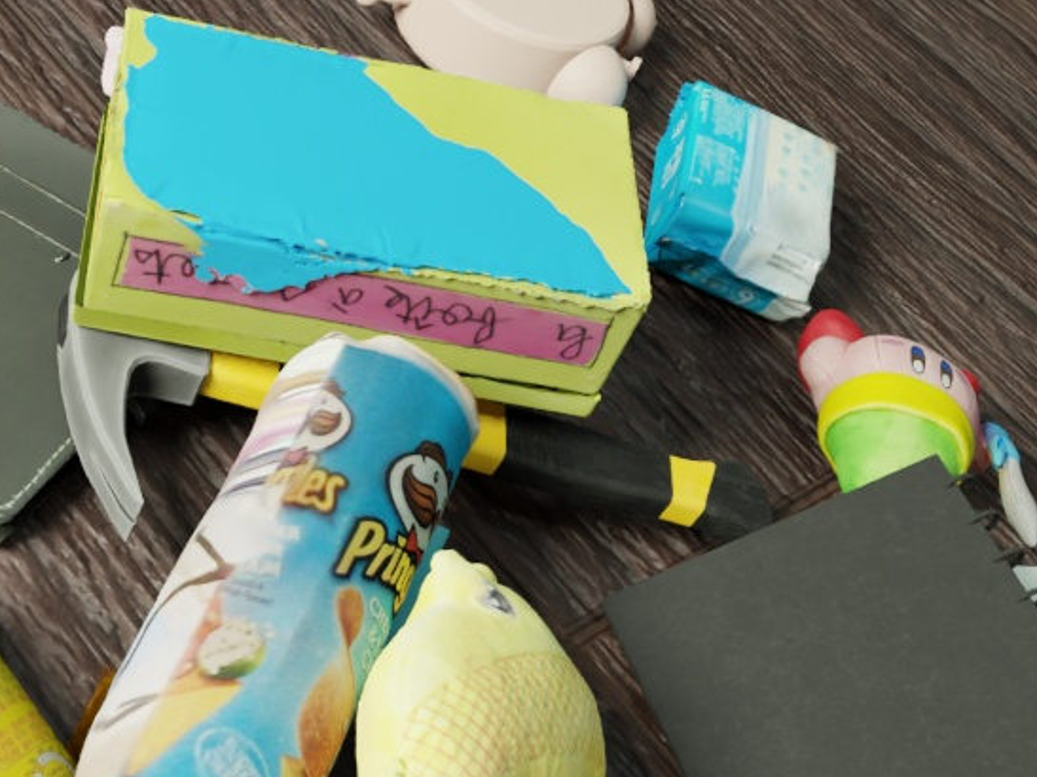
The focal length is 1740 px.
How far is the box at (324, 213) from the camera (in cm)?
71.2
